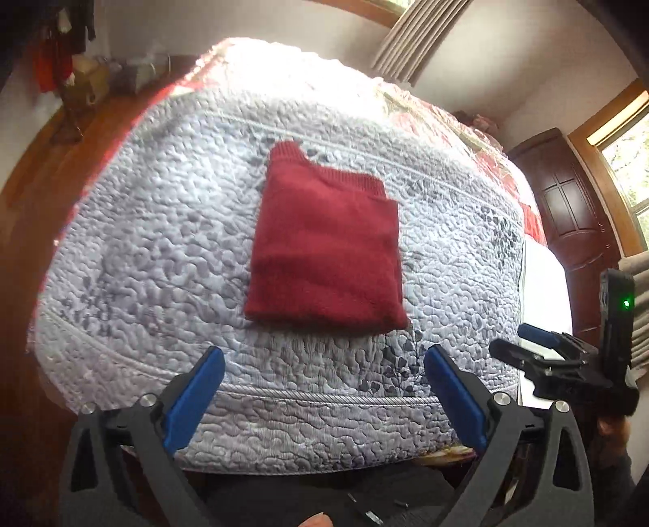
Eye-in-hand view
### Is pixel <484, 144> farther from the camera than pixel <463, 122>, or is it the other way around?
Pixel <463, 122>

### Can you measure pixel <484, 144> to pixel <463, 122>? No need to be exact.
~25 inches

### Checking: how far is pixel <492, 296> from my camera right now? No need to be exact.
~19 inches

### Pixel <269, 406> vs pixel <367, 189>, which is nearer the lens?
Pixel <269, 406>

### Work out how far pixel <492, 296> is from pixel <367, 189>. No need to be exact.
~15 inches

